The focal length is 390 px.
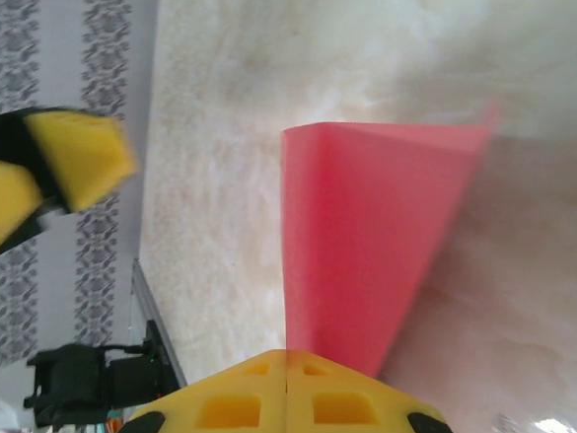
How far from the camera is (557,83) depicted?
0.355 feet

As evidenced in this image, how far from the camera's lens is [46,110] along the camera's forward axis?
0.199 meters

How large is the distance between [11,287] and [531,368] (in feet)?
2.588

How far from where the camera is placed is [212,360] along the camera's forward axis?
1.135 feet

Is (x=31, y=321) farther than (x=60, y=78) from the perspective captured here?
Yes

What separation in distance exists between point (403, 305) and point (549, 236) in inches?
2.29

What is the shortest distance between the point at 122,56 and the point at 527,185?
68.0 centimetres

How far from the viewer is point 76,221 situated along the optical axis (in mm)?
691

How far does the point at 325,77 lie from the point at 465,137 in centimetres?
9.7

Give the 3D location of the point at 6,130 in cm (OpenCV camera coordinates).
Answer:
(-14.6, -4.4, 19.9)

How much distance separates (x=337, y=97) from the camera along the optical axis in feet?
0.644

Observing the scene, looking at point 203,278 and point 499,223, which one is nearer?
point 499,223

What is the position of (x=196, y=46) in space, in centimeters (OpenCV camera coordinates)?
(-9.9, -18.2, 41.7)

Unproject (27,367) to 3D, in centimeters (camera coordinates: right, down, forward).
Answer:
(-28.9, 16.7, 41.9)

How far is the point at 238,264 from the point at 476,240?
204 mm

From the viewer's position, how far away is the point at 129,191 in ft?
2.350

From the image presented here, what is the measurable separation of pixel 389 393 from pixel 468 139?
94 millimetres

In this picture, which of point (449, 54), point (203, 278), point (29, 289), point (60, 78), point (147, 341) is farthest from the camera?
point (29, 289)

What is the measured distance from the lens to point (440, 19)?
0.469ft

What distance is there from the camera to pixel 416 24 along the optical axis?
0.501ft

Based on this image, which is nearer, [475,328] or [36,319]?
[475,328]

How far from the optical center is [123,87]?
0.657 metres

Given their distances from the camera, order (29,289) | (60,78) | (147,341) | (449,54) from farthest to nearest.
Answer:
(29,289)
(60,78)
(147,341)
(449,54)
